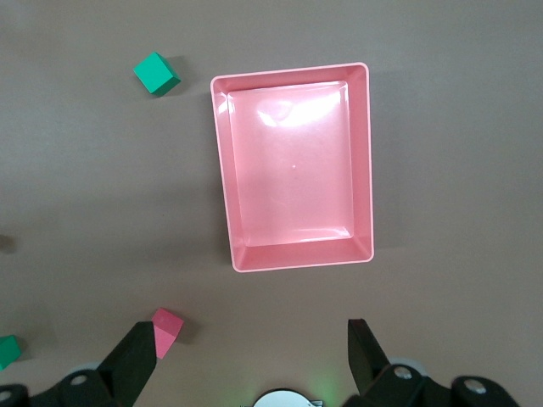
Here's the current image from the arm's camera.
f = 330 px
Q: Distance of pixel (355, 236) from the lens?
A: About 0.641 metres
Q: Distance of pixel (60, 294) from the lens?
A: About 0.687 metres
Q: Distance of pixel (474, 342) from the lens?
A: About 0.698 metres
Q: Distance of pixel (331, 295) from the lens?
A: About 0.678 metres
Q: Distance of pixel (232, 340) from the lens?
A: About 0.705 metres
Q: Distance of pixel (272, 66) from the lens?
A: About 0.580 metres
